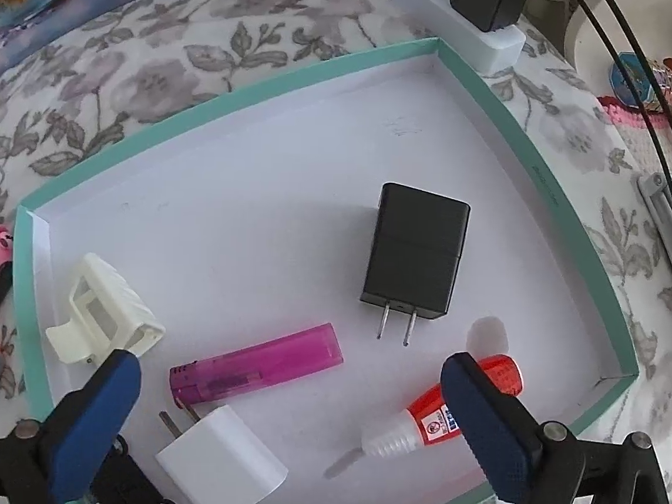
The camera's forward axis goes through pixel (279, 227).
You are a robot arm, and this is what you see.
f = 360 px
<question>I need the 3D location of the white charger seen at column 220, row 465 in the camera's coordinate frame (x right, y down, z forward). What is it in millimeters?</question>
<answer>(-27, 88, 125)</answer>
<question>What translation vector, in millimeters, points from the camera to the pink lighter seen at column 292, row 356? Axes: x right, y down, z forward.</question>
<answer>(2, 48, 153)</answer>
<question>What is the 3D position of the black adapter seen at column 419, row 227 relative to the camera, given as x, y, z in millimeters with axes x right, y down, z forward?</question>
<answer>(56, -8, 146)</answer>
